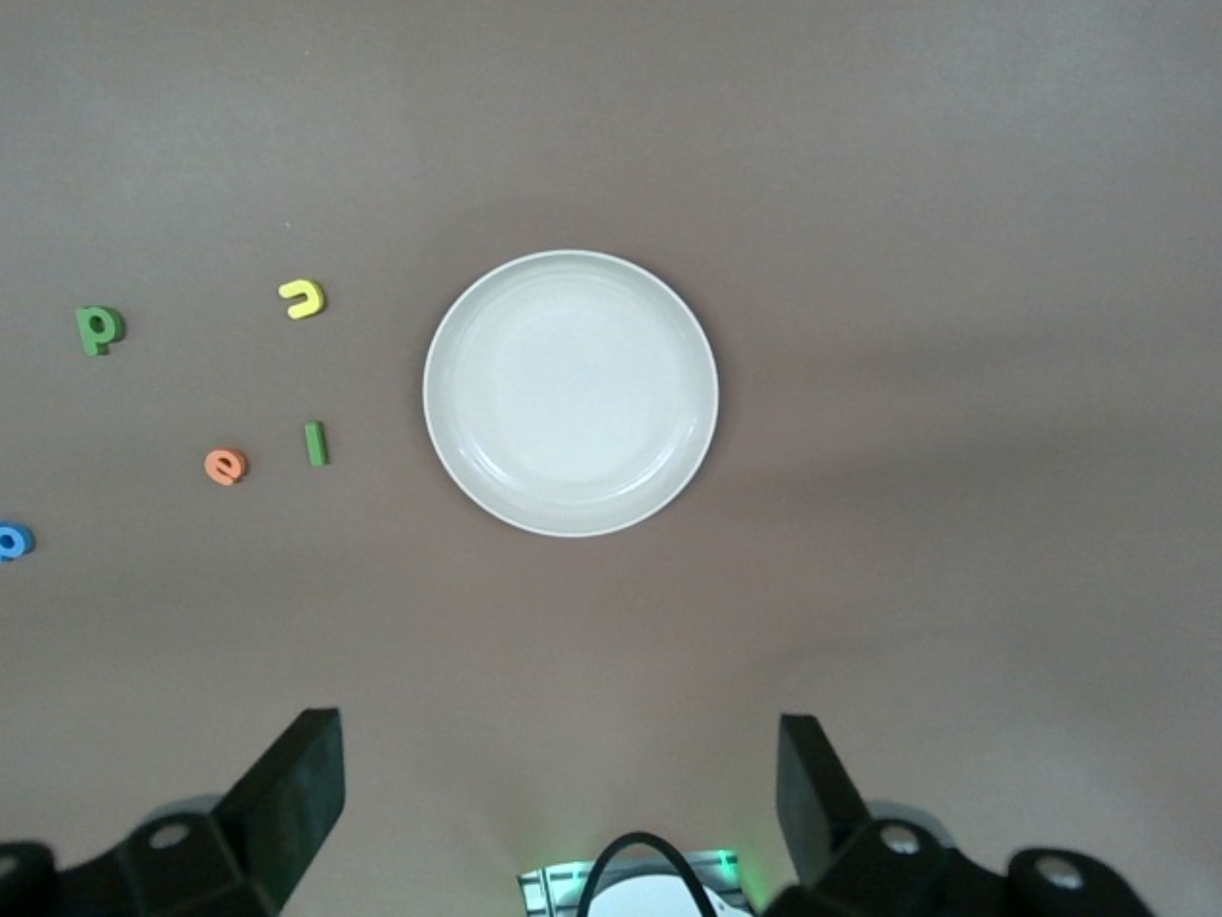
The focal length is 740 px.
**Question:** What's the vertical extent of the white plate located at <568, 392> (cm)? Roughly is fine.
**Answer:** It stands 2 centimeters high.

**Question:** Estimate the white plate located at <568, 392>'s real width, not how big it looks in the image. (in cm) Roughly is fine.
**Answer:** I'd estimate 20 centimeters.

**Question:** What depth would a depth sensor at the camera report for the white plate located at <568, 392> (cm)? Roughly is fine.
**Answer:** Its depth is about 52 centimeters.

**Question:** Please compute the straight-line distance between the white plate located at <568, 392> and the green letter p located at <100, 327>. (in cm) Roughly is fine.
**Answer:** Approximately 32 centimeters.

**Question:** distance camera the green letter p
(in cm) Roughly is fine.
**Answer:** Somewhere near 50 centimeters.

